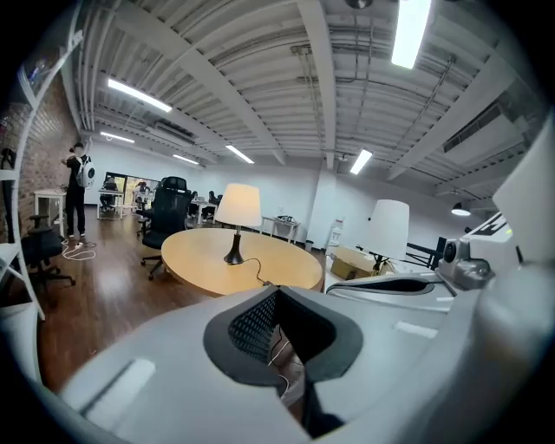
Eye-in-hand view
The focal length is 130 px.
Give the 3D distance separating the point at <161, 265> and the lamp @ <238, 208>.
A. 1.8 m
B. 0.9 m
Answer: A
For this image, determine the depth of the lamp @ <238, 208>.
A. 1.0 m
B. 0.5 m
C. 0.1 m
D. 0.3 m
Answer: B
The point at <311, 137> — depth?
A. 3.0 m
B. 1.6 m
Answer: A
What's the length of the vector from the point at <261, 164> to the point at <347, 198>?
A. 12.5 m
B. 3.4 m
C. 6.5 m
Answer: B
depth of the point at <347, 198>
A. 3.9 m
B. 1.8 m
Answer: A
Please report the distance between the lens and the point at <342, 148>.
A. 8.4 m
B. 1.9 m
C. 3.1 m
D. 5.1 m
Answer: C
what depth is the point at <261, 164> at
A. 12.5 m
B. 7.8 m
C. 4.9 m
D. 3.0 m
Answer: C
I'd like to know how much farther the point at <344, 199> is than the point at <161, 265> from where the camera is.
A. 6.1 m
B. 3.9 m
C. 2.5 m
D. 9.5 m
Answer: C
